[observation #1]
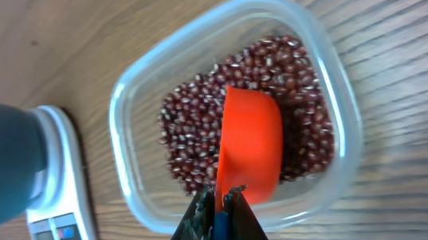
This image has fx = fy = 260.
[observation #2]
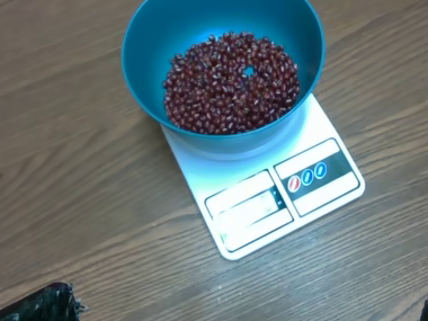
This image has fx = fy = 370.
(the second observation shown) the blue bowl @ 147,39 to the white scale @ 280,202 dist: 19 centimetres
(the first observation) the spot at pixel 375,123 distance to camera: 16 centimetres
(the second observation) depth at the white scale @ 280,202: 34 centimetres
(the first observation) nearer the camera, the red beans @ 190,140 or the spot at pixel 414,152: the spot at pixel 414,152
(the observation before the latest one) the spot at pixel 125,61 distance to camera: 31 centimetres
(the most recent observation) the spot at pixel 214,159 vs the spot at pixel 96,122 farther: the spot at pixel 96,122
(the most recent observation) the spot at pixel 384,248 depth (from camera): 33 centimetres
